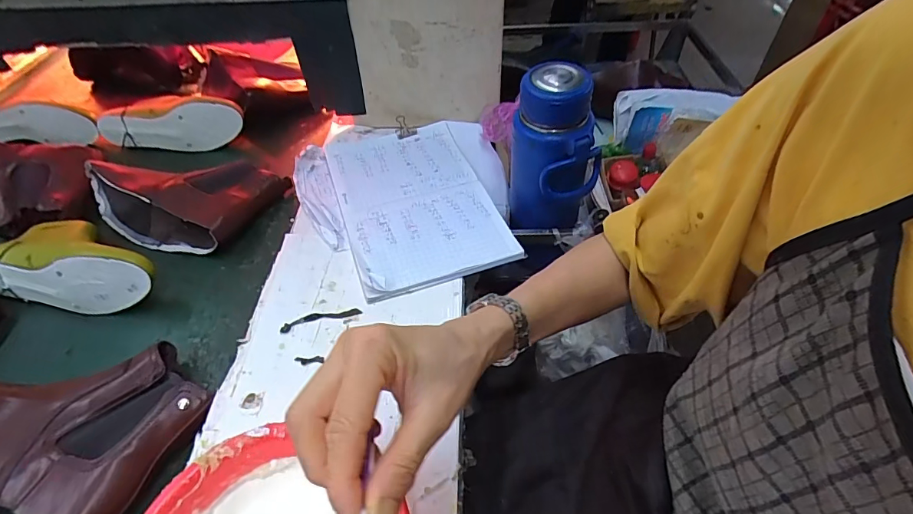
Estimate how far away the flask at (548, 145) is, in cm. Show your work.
Edges: (560, 61), (551, 228)
Actual size ≈ 21.4 cm
Size in the image = √((560 − 551)² + (228 − 61)²) = 167 px
Focal length ≈ 450 px
Distance = focal length × actual size / size in the image = 450 × 21.4 / 167 = 57.7 cm
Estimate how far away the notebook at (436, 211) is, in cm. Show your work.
Edges: (344, 224), (505, 180)
Actual size ≈ 24.2 cm
Size in the image = √((505 − 344)² + (224 − 180)²) = 167 px
Distance = focal length × actual size / size in the image = 450 × 24.2 / 167 = 65.2 cm
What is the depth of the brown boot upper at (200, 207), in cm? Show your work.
Edges: (91, 186), (290, 186)
Actual size ≈ 29.7 cm
Size in the image = 290 − 91 = 199 px
Distance = focal length × actual size / size in the image = 450 × 29.7 / 199 = 67.2 cm
